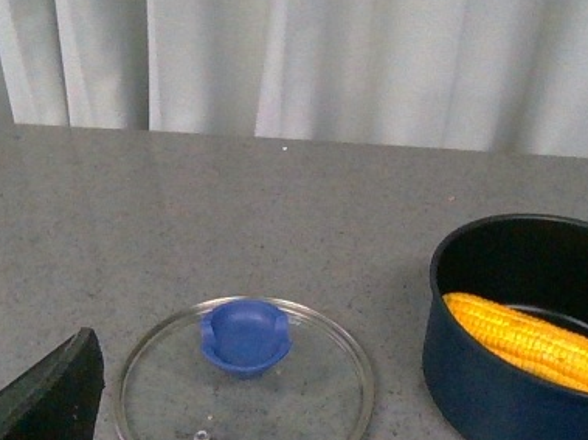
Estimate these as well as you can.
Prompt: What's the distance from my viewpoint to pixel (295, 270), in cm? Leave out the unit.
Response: 52.3

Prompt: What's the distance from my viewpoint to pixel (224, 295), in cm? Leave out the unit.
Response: 49.3

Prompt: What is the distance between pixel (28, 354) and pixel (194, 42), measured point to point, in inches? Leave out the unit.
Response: 15.4

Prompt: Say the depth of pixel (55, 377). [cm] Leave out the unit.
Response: 8.4

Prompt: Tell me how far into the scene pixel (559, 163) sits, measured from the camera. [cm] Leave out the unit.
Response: 70.9

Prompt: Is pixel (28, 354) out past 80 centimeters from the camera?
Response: nope

